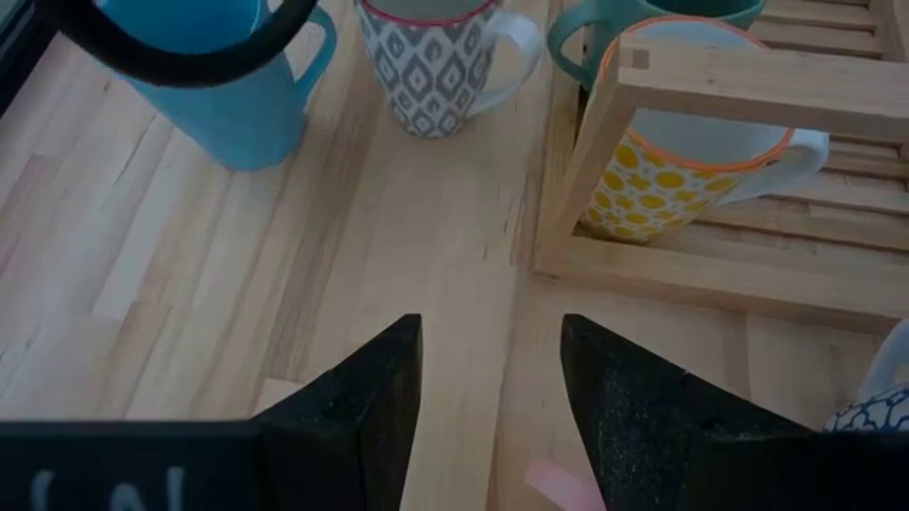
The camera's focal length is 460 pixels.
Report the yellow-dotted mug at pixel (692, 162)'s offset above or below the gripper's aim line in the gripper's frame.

2.9 cm up

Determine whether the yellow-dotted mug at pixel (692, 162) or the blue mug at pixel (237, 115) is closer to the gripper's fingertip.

the yellow-dotted mug

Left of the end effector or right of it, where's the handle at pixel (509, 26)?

right

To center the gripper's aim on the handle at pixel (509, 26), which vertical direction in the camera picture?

up

